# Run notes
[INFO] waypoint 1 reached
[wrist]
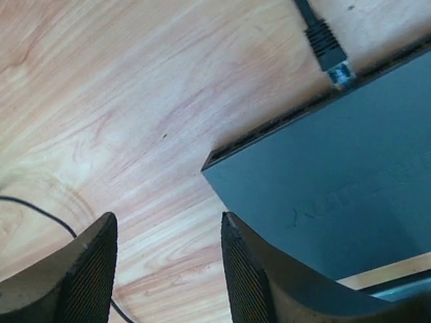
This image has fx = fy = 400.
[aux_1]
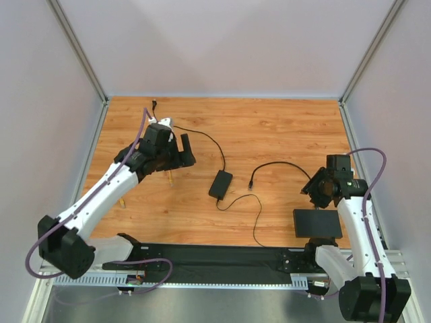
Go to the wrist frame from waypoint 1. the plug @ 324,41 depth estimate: 19.6cm
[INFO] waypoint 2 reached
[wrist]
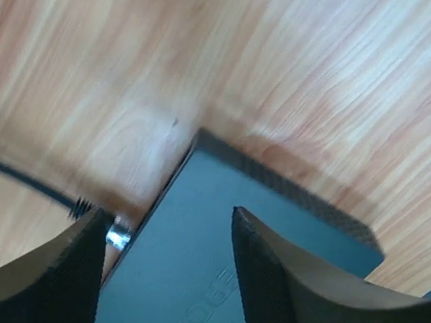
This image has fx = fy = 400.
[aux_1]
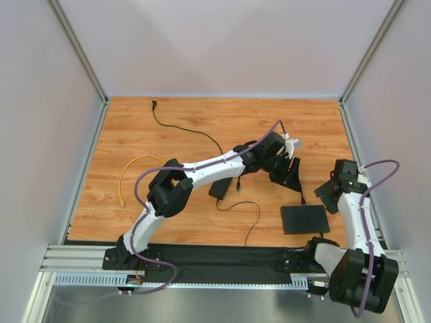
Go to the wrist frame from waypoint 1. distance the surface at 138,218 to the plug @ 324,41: 17.2cm
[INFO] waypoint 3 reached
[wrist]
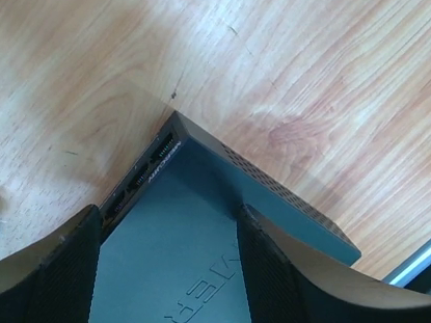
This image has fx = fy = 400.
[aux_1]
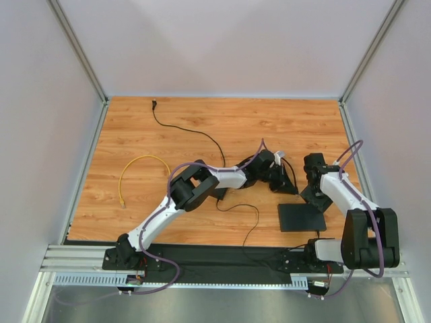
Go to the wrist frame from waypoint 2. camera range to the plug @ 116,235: 20.3cm
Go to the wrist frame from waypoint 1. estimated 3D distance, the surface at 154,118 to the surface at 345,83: 11.2cm
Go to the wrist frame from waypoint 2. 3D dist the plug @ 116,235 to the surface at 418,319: 17.5cm
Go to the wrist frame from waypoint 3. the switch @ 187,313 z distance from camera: 16.9cm
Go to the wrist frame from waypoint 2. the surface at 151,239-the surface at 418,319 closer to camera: the surface at 418,319
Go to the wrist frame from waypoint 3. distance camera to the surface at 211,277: 16.4cm
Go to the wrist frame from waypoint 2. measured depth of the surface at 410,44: 17.2cm
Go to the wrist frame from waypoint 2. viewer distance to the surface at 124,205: 21.2cm
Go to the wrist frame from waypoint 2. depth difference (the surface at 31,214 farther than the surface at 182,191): 4.0cm
